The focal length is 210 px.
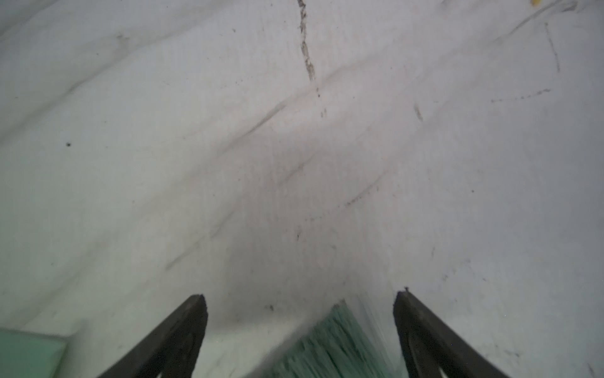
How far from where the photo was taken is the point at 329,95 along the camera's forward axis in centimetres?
13.5

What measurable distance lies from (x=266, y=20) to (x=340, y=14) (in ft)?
0.167

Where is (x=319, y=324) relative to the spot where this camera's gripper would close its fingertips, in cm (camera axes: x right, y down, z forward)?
(1.2, 1.9, 1.7)

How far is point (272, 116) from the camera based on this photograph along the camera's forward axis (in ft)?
0.431

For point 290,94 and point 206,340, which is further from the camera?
point 290,94

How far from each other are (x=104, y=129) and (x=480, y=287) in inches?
9.15

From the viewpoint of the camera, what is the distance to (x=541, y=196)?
0.423ft

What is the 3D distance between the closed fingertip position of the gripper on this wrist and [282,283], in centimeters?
2.2

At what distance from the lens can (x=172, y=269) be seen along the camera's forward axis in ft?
0.373

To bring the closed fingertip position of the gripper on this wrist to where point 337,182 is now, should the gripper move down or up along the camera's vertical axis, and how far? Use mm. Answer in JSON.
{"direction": "up", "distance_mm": 51}

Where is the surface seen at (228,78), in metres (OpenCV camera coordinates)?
(-0.044, -0.062, 0.134)

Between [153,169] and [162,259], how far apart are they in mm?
48

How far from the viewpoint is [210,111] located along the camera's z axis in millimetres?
130

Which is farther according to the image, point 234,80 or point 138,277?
point 234,80

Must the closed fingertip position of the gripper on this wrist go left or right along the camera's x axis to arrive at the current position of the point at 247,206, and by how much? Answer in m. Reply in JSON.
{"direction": "left", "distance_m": 0.028}

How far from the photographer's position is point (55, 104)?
127 mm

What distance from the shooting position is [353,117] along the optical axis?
0.133 metres

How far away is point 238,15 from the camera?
14.3 centimetres

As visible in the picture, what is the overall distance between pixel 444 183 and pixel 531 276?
6.7cm

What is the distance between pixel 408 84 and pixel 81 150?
0.667ft

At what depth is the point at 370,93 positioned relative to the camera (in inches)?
5.37

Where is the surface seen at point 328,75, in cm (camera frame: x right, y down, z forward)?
(2.0, -6.5, 13.8)

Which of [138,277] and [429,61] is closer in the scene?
[138,277]

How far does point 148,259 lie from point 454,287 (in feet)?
0.553

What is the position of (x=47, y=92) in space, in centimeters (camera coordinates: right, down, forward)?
(-15.2, -5.1, 12.8)
